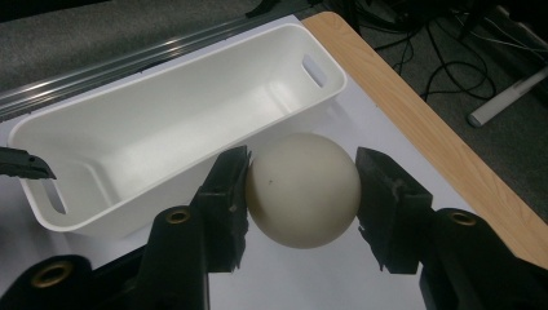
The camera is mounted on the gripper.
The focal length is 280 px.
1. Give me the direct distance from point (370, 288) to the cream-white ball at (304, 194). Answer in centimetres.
Roughly 26.6 cm in a straight line.
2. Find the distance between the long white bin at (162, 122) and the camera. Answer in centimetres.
It's 30.8 cm away.
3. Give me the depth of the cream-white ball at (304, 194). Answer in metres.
0.079 m, roughly.
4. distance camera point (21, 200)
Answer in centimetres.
Approximately 27.3 cm.
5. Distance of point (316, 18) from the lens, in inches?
19.0 in from the camera.
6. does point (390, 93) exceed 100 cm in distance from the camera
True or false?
False.
